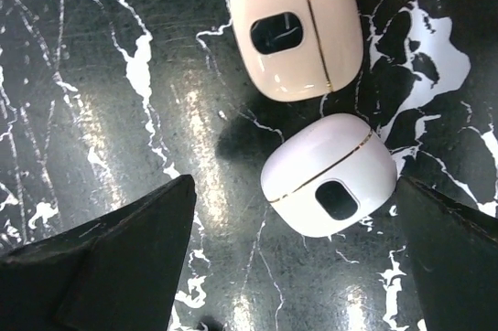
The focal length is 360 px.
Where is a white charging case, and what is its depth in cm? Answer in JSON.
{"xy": [294, 9], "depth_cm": 12.1}
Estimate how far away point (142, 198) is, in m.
0.118
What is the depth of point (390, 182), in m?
0.139
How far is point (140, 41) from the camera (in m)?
0.153
